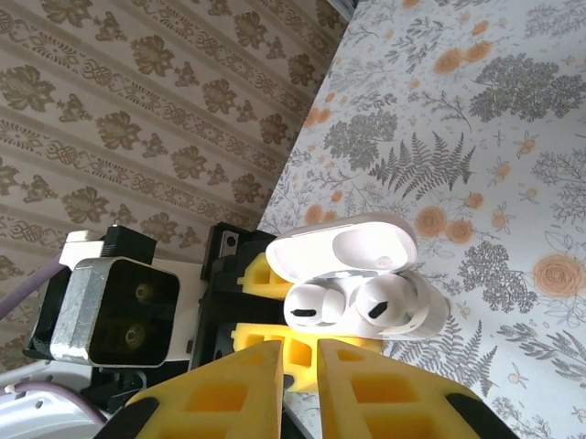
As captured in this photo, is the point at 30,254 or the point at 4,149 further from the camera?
the point at 30,254

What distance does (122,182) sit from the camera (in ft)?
2.093

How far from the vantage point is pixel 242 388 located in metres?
0.070

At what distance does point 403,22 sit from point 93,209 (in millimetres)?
625

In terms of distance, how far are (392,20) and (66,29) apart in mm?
529

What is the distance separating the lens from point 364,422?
0.056 meters

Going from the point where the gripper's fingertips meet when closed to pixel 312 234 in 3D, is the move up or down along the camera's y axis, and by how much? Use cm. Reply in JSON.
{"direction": "up", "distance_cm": 3.0}

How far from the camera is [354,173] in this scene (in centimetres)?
57.1

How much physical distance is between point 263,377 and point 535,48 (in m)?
0.505

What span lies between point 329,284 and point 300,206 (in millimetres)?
515

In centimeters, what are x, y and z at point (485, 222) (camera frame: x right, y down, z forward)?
(21.1, 0.4, 39.4)

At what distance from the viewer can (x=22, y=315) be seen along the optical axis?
21.99 inches

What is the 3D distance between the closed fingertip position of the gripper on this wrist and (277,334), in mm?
62

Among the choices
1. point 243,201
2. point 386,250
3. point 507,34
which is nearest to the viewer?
point 386,250

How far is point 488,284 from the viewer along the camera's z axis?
372 mm

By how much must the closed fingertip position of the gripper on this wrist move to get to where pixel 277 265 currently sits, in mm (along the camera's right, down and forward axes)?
(-8, -17, 50)

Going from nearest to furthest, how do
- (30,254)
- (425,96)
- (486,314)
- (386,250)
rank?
(386,250), (486,314), (425,96), (30,254)

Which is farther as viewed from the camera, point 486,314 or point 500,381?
point 486,314

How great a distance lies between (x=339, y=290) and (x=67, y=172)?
61.0 cm

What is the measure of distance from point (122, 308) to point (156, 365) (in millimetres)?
32

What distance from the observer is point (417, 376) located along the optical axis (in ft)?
0.226

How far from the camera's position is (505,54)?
0.441 meters

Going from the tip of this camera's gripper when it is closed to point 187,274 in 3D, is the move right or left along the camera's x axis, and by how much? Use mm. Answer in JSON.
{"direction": "left", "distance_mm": 61}

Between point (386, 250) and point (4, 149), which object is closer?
point (386, 250)

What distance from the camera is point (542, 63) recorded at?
0.404 m

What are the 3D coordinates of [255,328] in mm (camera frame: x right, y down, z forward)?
(-18, 49, 159)

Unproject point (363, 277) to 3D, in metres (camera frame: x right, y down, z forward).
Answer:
(0.024, 0.021, 0.127)
